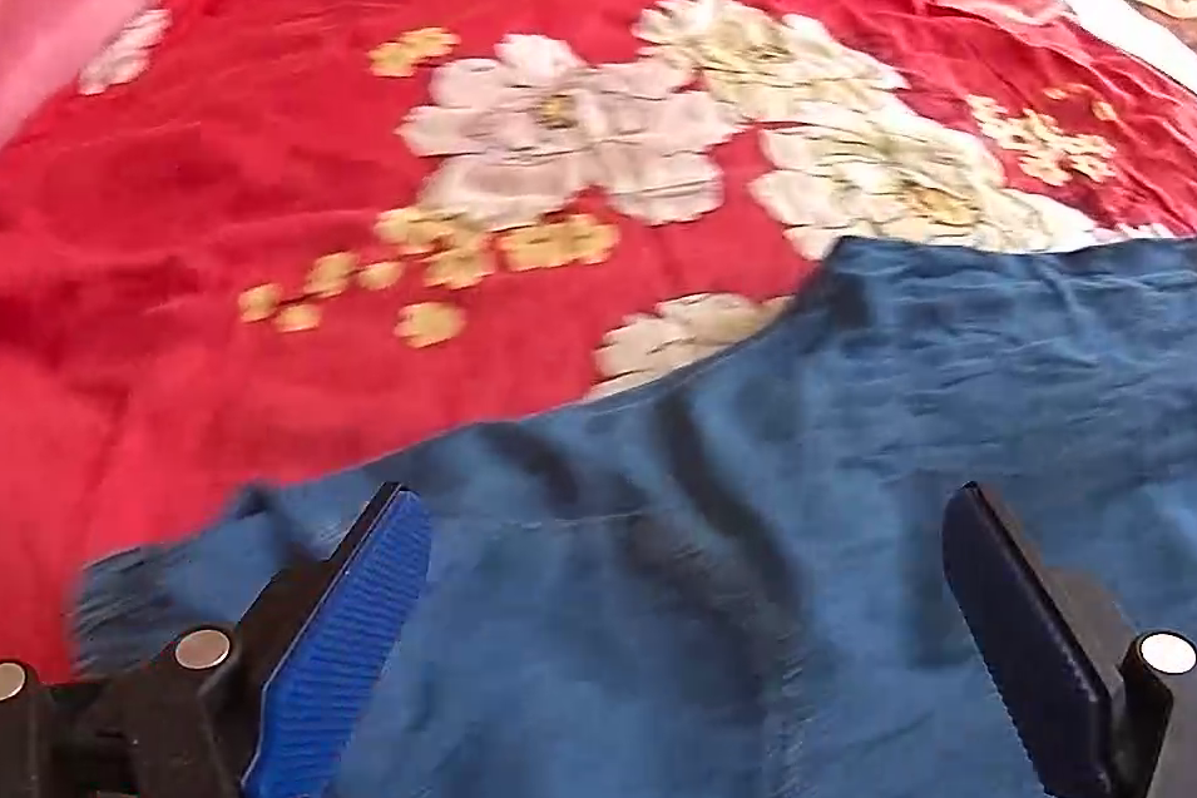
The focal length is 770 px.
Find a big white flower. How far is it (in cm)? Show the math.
Position in the image: (532, 123)
Edge pixels: (401, 137), (732, 122)
Size in pixels = sqrt((732 - 401)^2 + (137 - 122)^2) = 331 px
Real size: about 16.4 cm
Depth = focal length * real size / size in pixels = 770 * 16.4 / 331 = 38.2 cm
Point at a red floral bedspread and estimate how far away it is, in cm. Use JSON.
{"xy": [322, 219], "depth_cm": 30.9}
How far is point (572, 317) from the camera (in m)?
0.28
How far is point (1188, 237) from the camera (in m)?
0.35
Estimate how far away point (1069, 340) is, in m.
0.28
